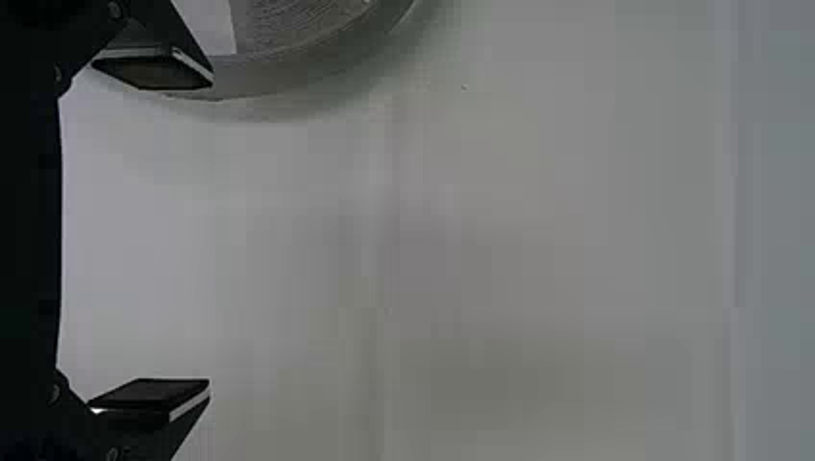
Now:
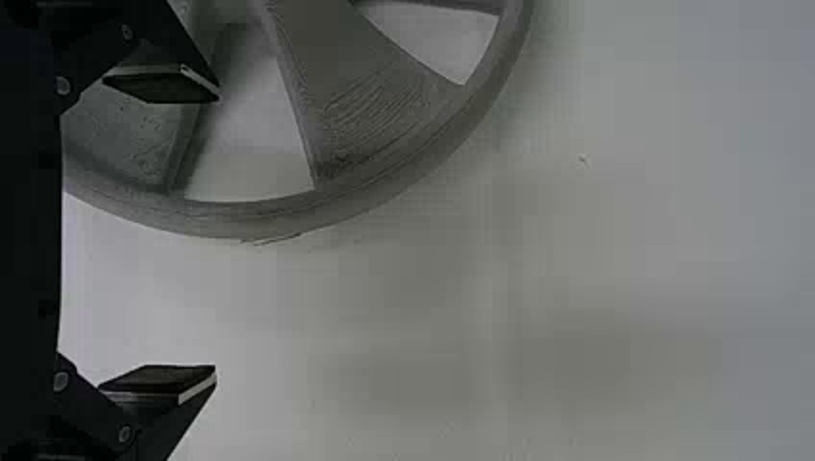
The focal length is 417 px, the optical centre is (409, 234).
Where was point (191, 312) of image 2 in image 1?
[109, 159]
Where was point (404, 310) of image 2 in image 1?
[304, 182]
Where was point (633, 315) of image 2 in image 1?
[485, 212]
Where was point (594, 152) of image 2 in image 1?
[473, 83]
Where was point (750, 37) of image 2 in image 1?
[597, 20]
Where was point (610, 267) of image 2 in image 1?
[473, 173]
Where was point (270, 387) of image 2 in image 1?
[177, 232]
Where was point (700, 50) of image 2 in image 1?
[561, 22]
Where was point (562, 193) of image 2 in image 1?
[443, 109]
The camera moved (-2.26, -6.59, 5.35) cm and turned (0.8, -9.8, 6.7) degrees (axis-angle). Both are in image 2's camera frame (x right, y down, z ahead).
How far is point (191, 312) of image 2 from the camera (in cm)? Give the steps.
In image 1: (109, 159)
Lens distortion: small
With the camera's turn undone = (109, 159) rotated by (-0.8, 9.8, -6.7) degrees = (201, 200)
Parallax in y = 200 - 312 = -112 px
Pixels from centre = 200 - 234 = -34 px
Depth = (focal length * move down - pixels from centre * move ahead) / parallax = (417 * (-6.59) - (-34) * 5.35) / (-112) = (-2748.03 - (-181.9)) / (-112) = -2566.13 / (-112) = 22.9 cm
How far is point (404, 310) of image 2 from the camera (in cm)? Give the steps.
In image 1: (304, 182)
Lens distortion: small
With the camera's turn undone = (304, 182) rotated by (-0.8, 9.8, -6.7) degrees = (373, 197)
Parallax in y = 197 - 310 = -113 px
Pixels from centre = 197 - 234 = -37 px
Depth = (focal length * move down - pixels from centre * move ahead) / parallax = (417 * (-6.59) - (-37) * 5.35) / (-113) = (-2748.03 - (-197.95)) / (-113) = -2550.08 / (-113) = 22.6 cm
